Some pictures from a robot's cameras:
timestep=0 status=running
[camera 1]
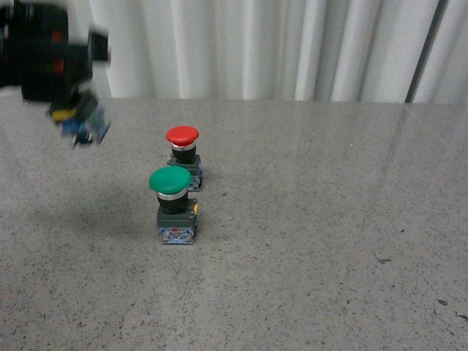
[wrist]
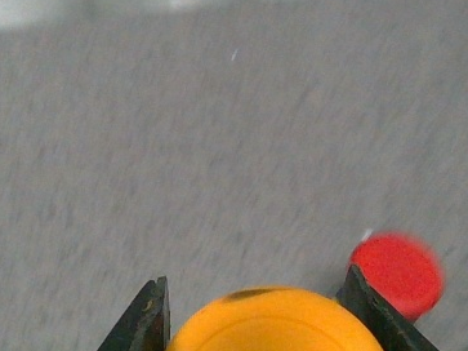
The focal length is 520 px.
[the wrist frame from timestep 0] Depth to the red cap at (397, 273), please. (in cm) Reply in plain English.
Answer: It's about 20.0 centimetres away.
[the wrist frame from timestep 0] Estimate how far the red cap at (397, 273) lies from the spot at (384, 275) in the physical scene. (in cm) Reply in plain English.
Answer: That's roughly 0.5 centimetres.
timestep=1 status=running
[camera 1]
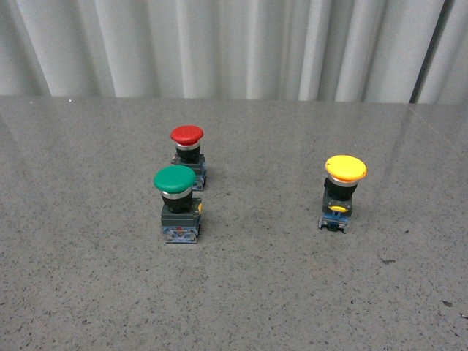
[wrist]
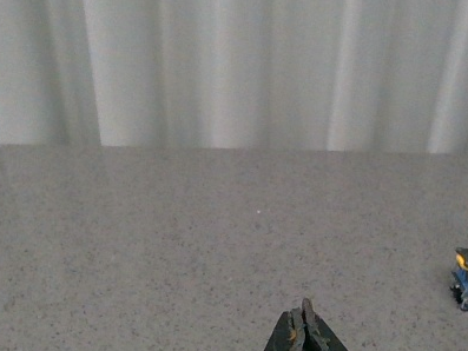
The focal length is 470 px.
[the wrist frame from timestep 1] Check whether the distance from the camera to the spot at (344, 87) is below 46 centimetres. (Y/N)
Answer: N.
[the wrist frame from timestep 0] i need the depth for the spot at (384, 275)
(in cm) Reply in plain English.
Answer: Looks like 20.0 centimetres.
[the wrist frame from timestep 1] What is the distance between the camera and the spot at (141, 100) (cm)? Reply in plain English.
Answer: 65.5 centimetres or so.
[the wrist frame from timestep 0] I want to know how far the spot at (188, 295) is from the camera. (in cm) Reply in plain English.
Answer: Around 27.7 centimetres.
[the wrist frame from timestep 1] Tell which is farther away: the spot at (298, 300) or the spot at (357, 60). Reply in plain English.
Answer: The spot at (357, 60) is more distant.
